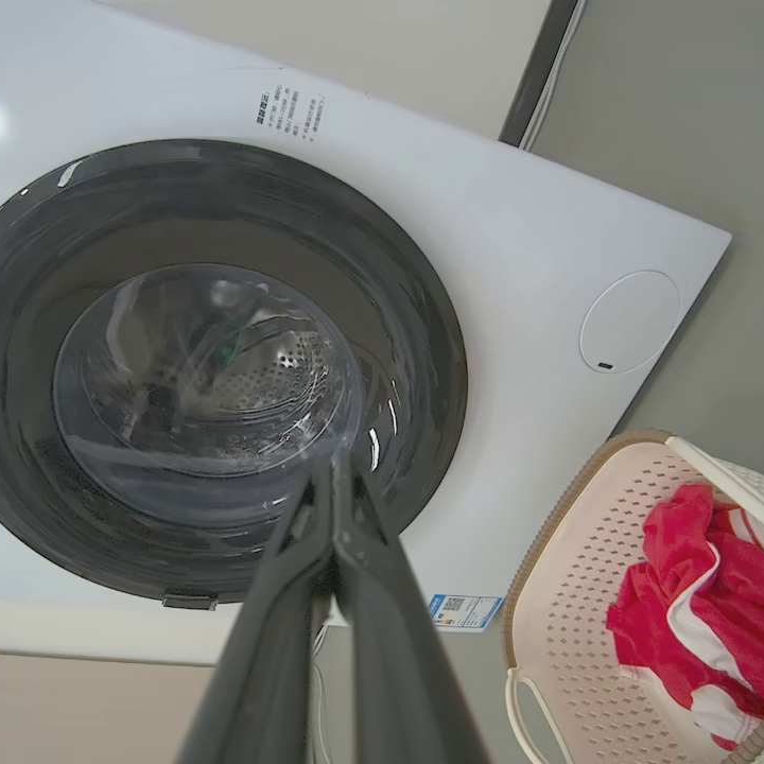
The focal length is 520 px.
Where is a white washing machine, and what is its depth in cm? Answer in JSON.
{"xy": [171, 272], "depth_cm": 47.2}
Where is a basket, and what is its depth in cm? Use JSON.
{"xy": [619, 723], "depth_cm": 49.7}
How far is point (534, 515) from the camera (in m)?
0.654
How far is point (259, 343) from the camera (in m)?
0.541
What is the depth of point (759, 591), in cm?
38.0
